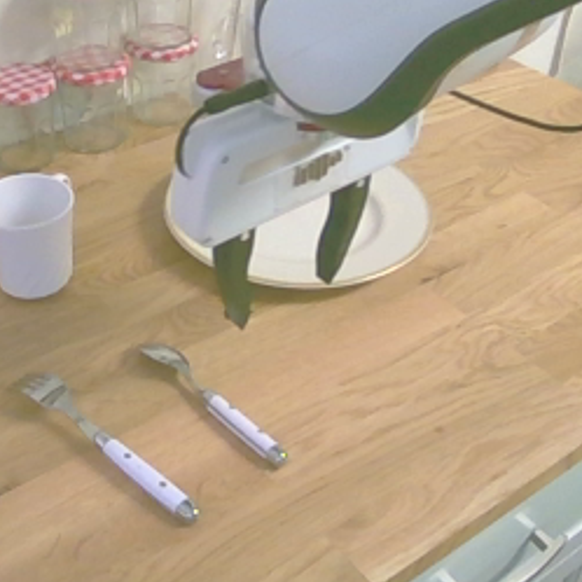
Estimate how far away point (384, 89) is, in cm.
40.3
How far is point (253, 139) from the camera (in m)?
0.56
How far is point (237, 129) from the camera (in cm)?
55.3
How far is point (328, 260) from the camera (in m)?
0.71
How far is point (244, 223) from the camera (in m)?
0.60
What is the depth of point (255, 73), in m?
0.56
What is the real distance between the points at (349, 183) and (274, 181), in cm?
8.8
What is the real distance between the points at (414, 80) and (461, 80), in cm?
5.4
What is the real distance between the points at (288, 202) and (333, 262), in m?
0.11
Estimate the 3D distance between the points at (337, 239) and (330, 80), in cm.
29.0
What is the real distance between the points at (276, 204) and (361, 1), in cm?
22.9
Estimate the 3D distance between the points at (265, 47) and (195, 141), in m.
0.12
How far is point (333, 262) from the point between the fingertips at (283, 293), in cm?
4.5
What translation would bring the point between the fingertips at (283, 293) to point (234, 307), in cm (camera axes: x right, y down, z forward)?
-3.9, 0.9, -2.8
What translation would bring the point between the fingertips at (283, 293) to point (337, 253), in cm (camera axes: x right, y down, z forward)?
4.0, -3.0, -0.5
